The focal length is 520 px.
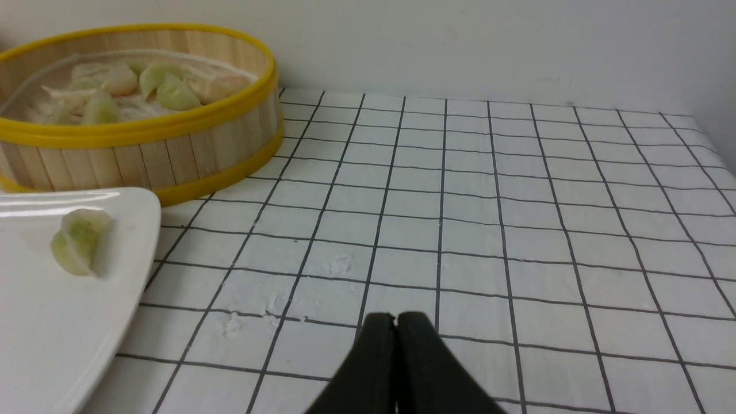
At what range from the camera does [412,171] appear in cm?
46.7

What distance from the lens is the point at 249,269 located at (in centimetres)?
35.7

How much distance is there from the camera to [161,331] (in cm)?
31.2

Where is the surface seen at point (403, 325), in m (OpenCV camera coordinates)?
(0.005, 0.022, 0.107)

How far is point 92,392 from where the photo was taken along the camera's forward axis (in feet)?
0.83

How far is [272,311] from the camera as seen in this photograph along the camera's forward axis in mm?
326

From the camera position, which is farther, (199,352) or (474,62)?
(474,62)

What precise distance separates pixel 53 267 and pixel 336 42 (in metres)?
0.36

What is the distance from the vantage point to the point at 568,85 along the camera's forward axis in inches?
22.54

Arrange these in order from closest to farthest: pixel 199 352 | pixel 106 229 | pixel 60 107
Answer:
pixel 199 352
pixel 106 229
pixel 60 107

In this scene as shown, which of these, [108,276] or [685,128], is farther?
[685,128]

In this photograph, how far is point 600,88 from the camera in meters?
0.57

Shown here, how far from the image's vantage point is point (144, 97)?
1.639 ft

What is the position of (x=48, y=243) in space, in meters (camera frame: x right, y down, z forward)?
(-0.232, 0.019, 0.368)

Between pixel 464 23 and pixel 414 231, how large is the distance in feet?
0.88

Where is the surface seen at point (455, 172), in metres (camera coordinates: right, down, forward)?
(0.069, -0.040, 0.466)

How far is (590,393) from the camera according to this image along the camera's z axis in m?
0.28

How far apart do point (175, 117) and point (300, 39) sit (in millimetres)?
233

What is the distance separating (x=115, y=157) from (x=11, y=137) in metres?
0.07

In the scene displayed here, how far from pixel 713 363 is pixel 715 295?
62 mm

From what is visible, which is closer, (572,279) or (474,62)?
(572,279)

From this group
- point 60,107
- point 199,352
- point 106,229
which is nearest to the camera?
point 199,352

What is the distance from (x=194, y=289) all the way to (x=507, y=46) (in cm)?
40.4
